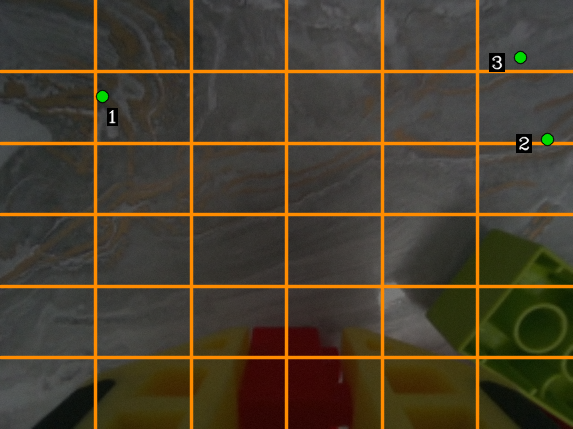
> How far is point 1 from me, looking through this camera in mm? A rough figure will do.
I'd estimate 91 mm.
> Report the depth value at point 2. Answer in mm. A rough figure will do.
The depth is 97 mm.
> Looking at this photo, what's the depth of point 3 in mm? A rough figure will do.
Around 93 mm.
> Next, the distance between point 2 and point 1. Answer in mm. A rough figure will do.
Roughly 122 mm in a straight line.
